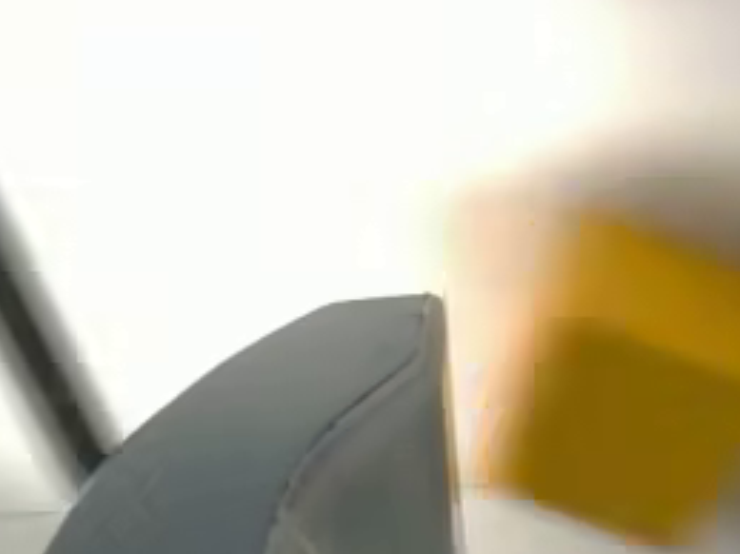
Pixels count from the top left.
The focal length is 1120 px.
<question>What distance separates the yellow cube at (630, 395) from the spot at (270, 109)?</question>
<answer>8.7 centimetres.</answer>
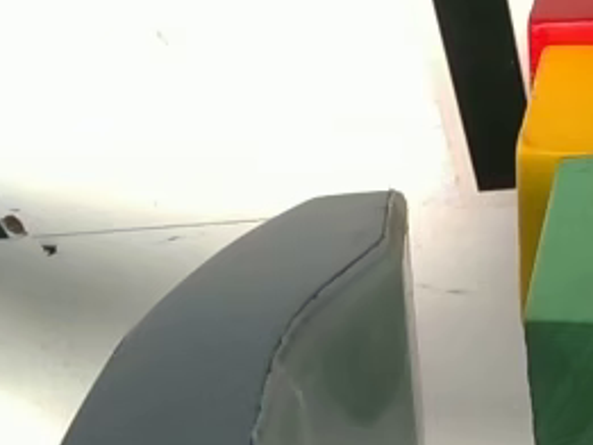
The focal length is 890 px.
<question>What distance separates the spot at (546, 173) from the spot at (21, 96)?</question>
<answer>18.9 centimetres.</answer>
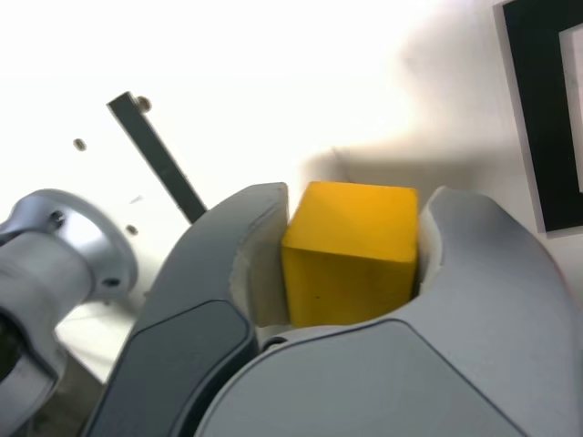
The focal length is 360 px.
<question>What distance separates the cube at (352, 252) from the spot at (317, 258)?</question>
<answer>1.0 centimetres.</answer>
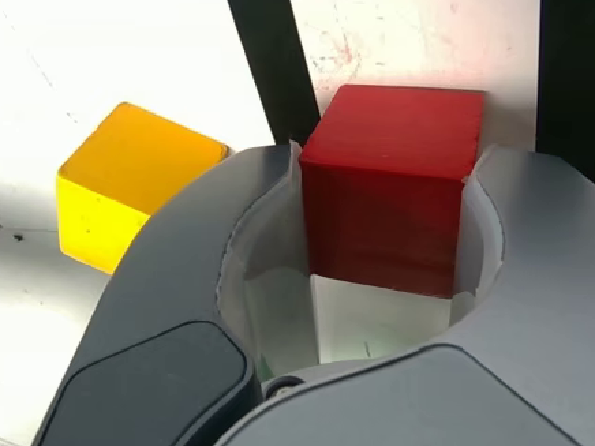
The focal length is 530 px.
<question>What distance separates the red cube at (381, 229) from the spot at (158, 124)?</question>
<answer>9.3 centimetres.</answer>
